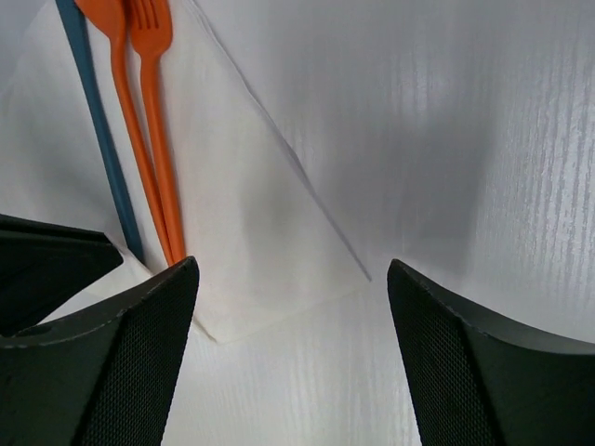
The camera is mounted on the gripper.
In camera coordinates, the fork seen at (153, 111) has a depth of 0.174 m.
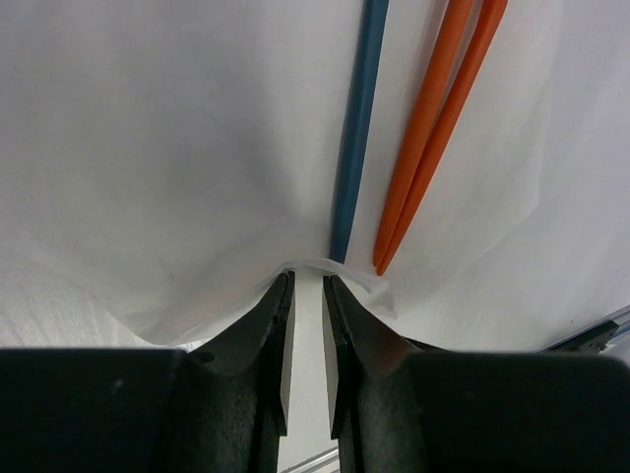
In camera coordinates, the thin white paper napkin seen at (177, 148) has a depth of 0.116 m.
